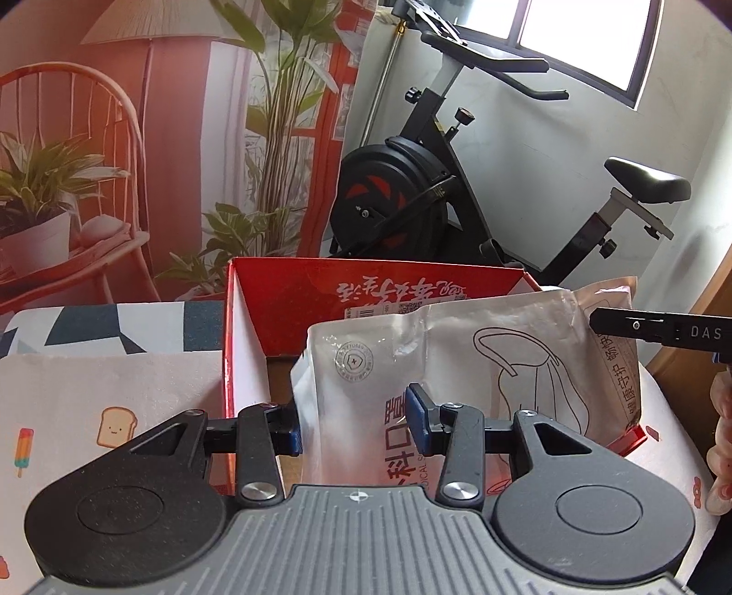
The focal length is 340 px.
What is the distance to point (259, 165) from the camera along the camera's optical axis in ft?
2.140

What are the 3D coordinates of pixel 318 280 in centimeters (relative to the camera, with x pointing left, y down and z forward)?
(3.6, -2.4, 29.3)

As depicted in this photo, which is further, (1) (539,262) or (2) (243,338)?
(1) (539,262)

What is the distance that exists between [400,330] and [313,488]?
114 mm

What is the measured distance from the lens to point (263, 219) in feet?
2.462

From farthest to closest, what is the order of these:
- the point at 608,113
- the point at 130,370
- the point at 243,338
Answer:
the point at 608,113, the point at 130,370, the point at 243,338

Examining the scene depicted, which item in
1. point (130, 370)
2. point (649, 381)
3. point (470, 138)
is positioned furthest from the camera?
point (470, 138)

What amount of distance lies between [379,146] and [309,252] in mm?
430

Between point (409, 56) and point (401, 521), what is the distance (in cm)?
144.3

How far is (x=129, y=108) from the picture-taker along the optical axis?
1.235 feet

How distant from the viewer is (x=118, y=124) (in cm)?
38.0

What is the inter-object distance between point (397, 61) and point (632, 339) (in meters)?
1.351

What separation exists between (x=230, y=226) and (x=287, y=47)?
1.304 ft

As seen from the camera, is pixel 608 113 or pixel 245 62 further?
pixel 608 113

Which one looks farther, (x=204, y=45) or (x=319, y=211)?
(x=319, y=211)

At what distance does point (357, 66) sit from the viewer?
66.9 cm

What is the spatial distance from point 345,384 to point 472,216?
90.2 cm

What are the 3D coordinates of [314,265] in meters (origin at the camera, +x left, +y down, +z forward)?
(0.038, -0.037, 0.282)

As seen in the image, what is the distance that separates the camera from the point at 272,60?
508mm

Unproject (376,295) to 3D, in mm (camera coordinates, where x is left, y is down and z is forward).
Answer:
(-15, -12, 319)

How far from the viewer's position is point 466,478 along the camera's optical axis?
0.064 m

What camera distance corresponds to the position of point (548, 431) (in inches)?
3.26

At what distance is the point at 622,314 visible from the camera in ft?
0.570
